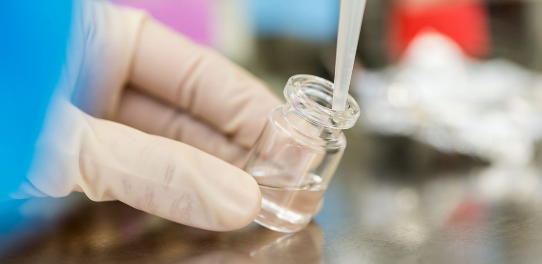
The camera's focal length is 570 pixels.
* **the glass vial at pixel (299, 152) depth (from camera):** 14.8 centimetres.
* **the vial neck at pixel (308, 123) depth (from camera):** 14.5 centimetres.
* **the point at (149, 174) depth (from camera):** 13.3 centimetres.
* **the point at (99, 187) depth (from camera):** 13.6 centimetres.
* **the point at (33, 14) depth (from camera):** 12.5 centimetres.
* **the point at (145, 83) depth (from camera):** 18.1 centimetres.
